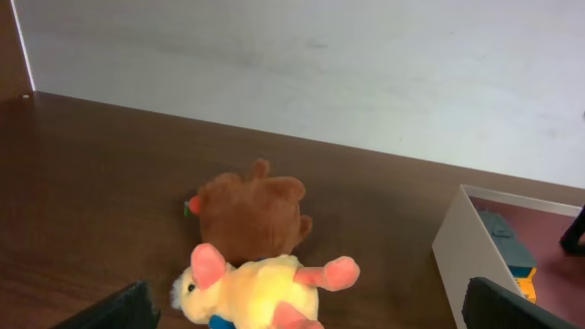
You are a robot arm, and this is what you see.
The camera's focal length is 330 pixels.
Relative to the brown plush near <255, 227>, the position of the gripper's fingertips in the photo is lower.
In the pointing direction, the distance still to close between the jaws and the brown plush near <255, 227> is 171 millimetres.
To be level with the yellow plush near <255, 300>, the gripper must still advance 91 millimetres.
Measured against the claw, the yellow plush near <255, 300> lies left.
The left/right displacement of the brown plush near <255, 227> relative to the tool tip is 50 millimetres to the left.
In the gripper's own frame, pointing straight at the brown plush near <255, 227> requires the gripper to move down.
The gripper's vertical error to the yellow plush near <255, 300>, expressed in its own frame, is 97 millimetres down.
